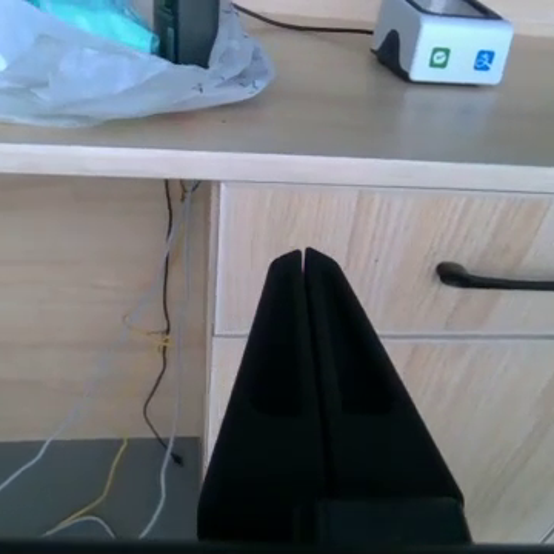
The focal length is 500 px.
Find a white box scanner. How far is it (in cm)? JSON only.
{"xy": [443, 37], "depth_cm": 42.2}
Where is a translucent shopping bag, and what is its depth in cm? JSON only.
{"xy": [68, 65], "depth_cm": 25.4}
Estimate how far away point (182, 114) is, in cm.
33.4
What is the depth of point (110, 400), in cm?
110.9
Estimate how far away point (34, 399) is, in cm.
107.8
